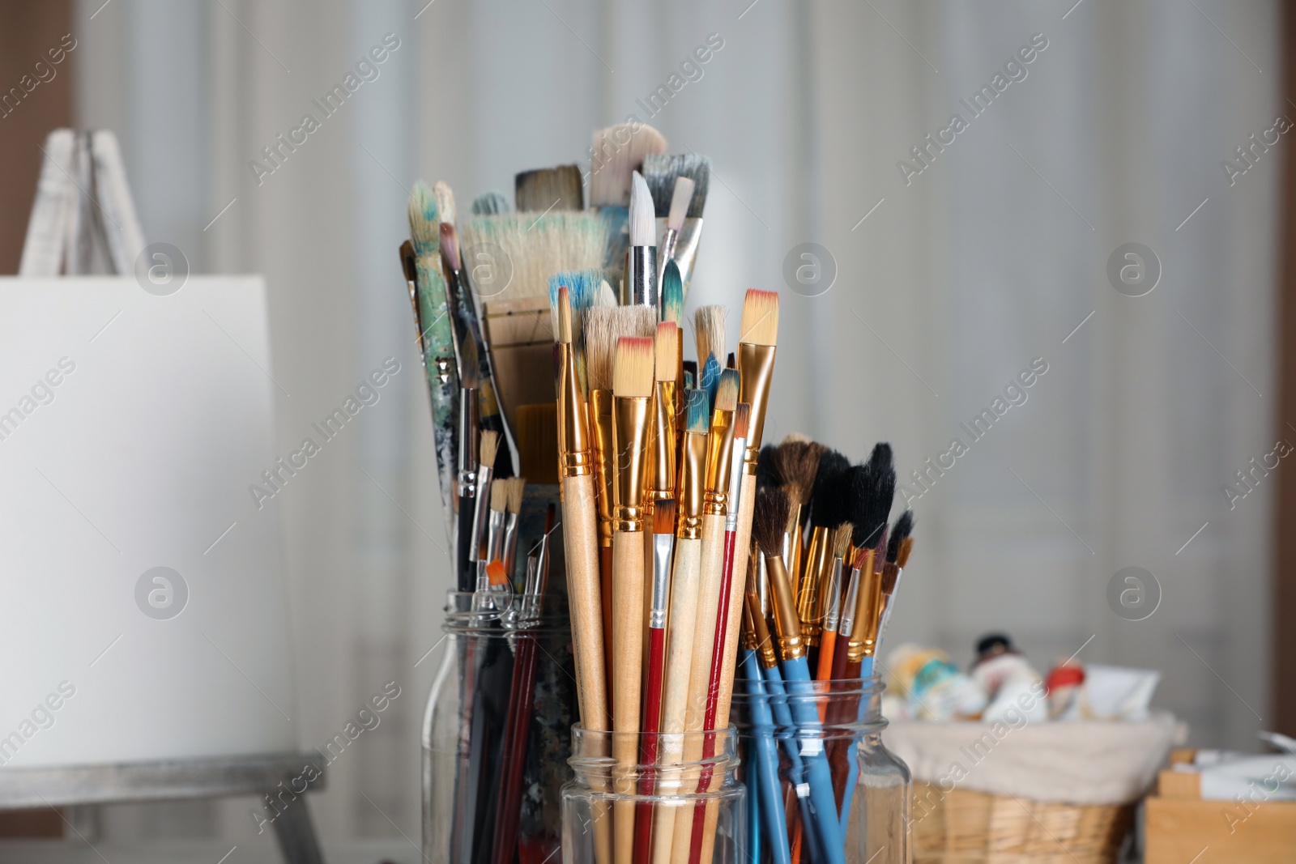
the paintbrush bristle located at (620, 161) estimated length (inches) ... 1.8
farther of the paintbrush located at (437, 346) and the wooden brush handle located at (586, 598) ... paintbrush
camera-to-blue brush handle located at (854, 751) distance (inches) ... 27.9
